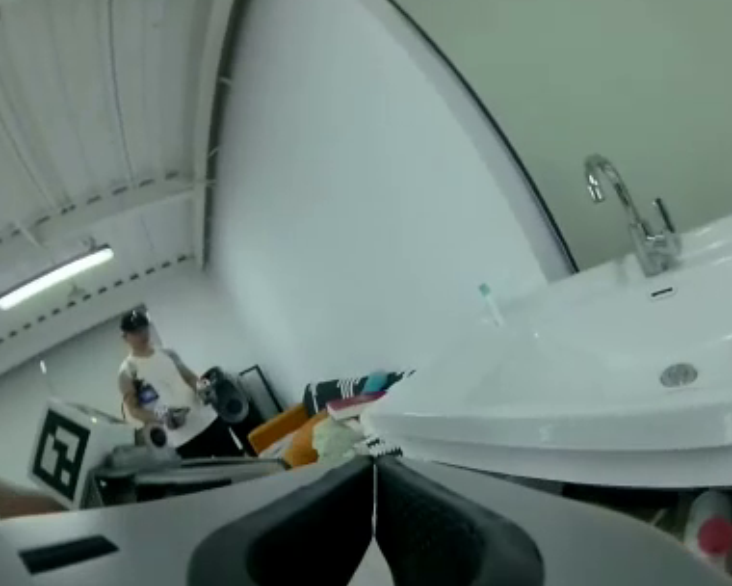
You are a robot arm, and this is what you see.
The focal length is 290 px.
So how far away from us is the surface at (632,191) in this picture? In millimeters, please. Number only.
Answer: 588
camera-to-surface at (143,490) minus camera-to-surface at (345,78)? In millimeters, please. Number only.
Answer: -783
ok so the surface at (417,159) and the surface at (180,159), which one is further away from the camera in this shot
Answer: surface at (180,159)
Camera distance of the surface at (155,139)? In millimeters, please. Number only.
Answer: 1821
